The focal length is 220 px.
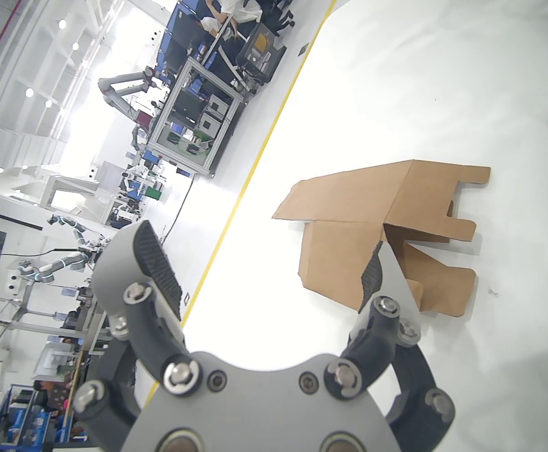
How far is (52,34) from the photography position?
541.1 centimetres

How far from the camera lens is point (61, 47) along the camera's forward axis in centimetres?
563.2

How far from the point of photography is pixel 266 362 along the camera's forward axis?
290 mm

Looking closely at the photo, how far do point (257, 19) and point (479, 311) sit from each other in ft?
11.629

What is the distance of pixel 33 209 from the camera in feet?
21.613

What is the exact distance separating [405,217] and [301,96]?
408 millimetres

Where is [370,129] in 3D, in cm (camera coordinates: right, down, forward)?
(13.0, -12.9, 29.5)

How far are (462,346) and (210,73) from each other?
3403mm

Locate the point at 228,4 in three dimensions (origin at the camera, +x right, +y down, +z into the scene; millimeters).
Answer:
(-526, -2565, 2364)

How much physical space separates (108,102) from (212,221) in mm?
2219

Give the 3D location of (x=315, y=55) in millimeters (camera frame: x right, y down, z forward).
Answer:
(95, -393, 494)

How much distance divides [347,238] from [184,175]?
4631 millimetres

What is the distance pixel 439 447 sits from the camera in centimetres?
13.5

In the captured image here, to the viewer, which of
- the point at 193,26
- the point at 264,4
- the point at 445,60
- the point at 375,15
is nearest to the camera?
the point at 445,60

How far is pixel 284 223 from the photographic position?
0.371m

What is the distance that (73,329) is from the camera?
3.217 m

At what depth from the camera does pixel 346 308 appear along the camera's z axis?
0.767 feet

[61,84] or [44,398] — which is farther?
[61,84]

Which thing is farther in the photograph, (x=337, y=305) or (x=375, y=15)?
(x=375, y=15)

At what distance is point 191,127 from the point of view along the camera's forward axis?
3.223 m

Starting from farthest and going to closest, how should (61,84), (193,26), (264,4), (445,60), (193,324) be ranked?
(61,84) > (264,4) > (193,26) > (193,324) > (445,60)

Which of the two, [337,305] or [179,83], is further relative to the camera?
[179,83]

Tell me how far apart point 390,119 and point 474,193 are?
14.3 cm
